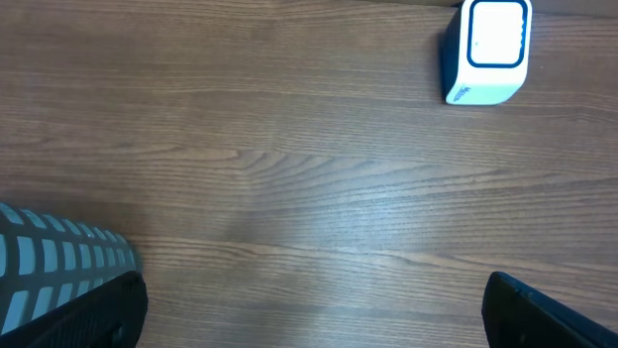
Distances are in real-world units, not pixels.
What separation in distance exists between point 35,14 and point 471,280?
0.731 m

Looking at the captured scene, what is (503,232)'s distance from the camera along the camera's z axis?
42.0 cm

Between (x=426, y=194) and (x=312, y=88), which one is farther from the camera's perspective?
(x=312, y=88)

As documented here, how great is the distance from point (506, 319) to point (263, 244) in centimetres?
35.8

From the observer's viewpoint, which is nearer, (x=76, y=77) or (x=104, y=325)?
(x=104, y=325)

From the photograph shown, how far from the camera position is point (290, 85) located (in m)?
0.464

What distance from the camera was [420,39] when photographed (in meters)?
0.482

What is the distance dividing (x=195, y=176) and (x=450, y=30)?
1.324 ft

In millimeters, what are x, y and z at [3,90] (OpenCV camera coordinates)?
(-436, -119, 457)

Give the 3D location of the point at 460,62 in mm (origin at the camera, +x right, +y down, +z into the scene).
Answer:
(191, -140, 405)

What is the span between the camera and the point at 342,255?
1.350 feet

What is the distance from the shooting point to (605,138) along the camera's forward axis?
451 mm

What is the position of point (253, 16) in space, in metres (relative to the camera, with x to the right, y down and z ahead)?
(-0.085, -0.239, 0.488)

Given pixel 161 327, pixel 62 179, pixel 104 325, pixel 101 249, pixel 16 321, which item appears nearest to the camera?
pixel 104 325

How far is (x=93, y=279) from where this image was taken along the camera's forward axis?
0.952 feet

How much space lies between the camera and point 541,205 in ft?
1.407

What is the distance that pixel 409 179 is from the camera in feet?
1.427

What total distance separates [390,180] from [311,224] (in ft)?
0.400

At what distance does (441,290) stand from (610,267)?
227mm

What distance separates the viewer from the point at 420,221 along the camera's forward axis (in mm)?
423

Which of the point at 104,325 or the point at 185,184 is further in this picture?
the point at 185,184

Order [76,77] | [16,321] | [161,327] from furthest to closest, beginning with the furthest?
1. [76,77]
2. [161,327]
3. [16,321]

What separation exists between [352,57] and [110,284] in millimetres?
456
